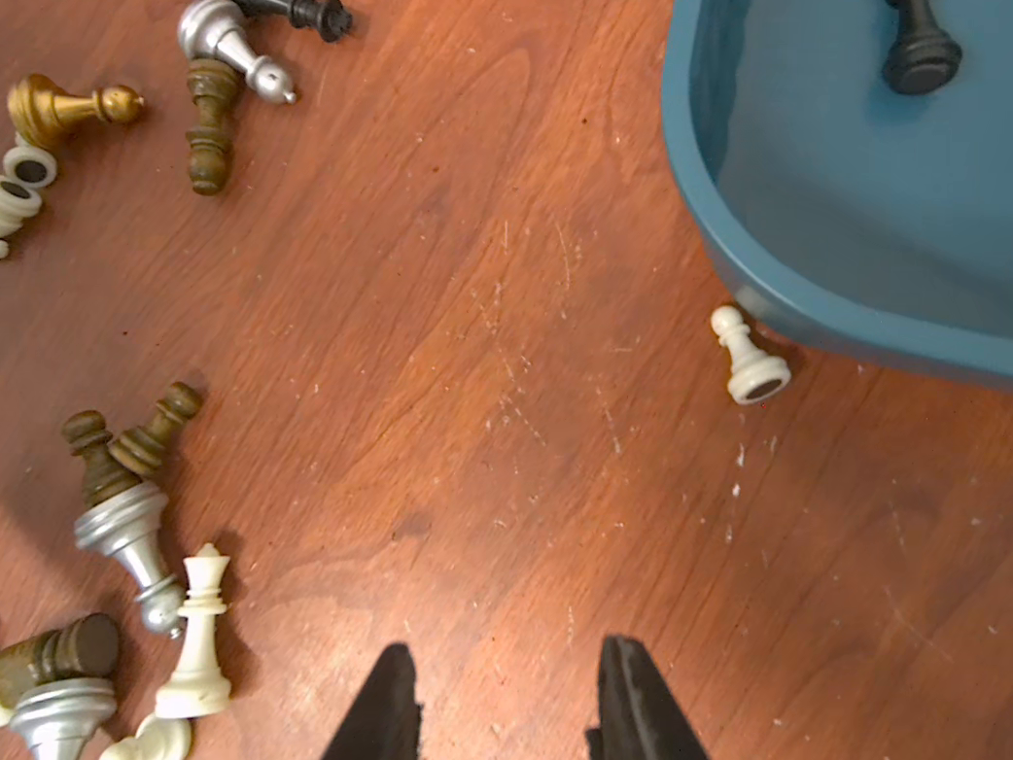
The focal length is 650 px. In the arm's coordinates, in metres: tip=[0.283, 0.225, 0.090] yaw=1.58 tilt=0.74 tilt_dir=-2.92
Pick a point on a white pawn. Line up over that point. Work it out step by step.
White pawn: pixel (750, 362)
Spot straight below the gripper: (583, 602)
Offset right in the picture ≈ 0.045 m
Offset up in the picture ≈ 0.058 m
Picture right, in the arm's axes = (cos(yaw), sin(yaw)) = (cos(1.58), sin(1.58)) = (-0.009, 1.000)
Picture up, in the arm's axes = (-sin(yaw), cos(yaw)) = (-1.000, -0.009)
Move = offset right × picture right + offset up × picture up = 0.045 × (-0.009, 1.000) + 0.058 × (-1.000, -0.009) = (-0.058, 0.044) m
Target = tip + move = (0.283, 0.225) + (-0.058, 0.044) = (0.225, 0.269) m
Length of the move = √((-0.058)² + 0.044²) = 0.073 m
Lined up already (within 0.02 m)? 0.073 ≥ 0.02, so no
